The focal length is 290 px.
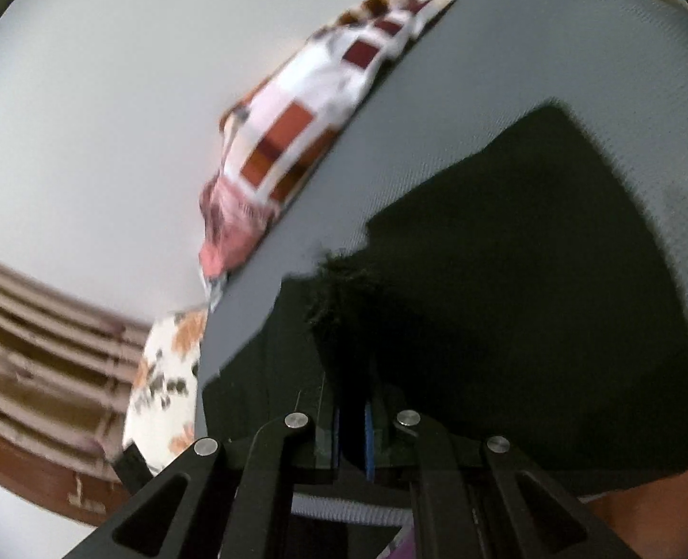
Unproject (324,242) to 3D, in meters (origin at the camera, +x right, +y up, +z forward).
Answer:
(-0.023, 0.043, 0.344)

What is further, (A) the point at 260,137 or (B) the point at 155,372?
(B) the point at 155,372

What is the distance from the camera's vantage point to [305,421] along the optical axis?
0.075 m

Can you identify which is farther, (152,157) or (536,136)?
(152,157)

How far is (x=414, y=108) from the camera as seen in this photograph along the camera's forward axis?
276 mm

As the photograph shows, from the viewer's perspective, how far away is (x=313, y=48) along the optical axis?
0.353 metres

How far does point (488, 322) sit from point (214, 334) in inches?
28.32

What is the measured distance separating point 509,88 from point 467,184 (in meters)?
0.105

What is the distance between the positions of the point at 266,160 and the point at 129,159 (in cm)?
44.6

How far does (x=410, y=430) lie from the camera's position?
71 millimetres

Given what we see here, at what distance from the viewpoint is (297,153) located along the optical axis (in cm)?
41.1

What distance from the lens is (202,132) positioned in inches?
21.33

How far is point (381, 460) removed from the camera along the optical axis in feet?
0.211

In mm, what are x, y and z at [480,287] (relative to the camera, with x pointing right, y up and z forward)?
(73, -4, 147)

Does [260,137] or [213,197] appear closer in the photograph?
[260,137]

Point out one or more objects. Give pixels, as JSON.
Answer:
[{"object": "pants", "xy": [350, 297]}]

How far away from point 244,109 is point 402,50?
0.961 ft

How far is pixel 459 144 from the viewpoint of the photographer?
0.208m
